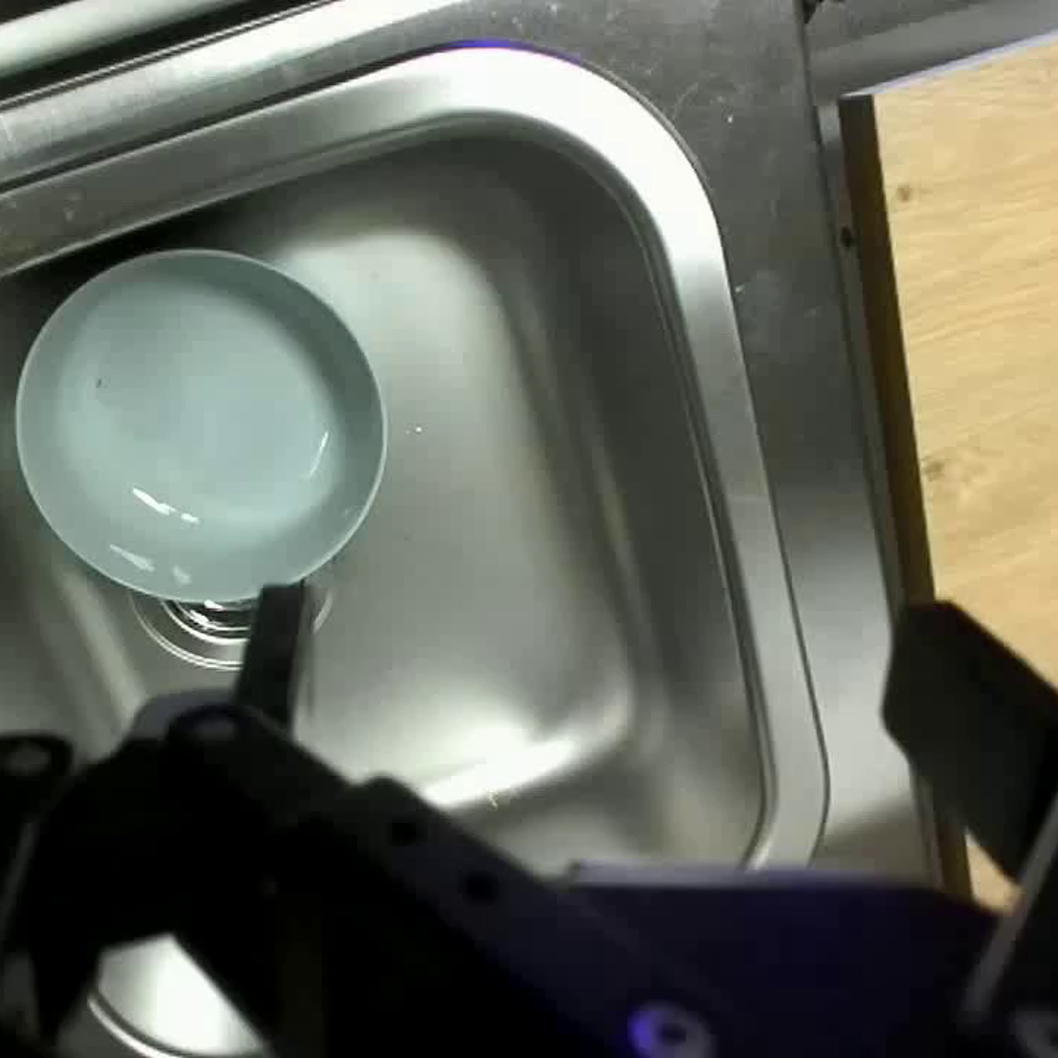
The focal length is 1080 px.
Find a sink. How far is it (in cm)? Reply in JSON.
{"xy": [488, 691], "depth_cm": 64.1}
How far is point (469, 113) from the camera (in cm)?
45.2
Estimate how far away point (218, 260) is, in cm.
52.0
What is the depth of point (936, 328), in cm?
49.8
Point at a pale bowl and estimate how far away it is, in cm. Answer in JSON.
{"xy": [199, 428], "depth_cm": 57.2}
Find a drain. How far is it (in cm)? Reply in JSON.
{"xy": [191, 641], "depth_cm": 61.3}
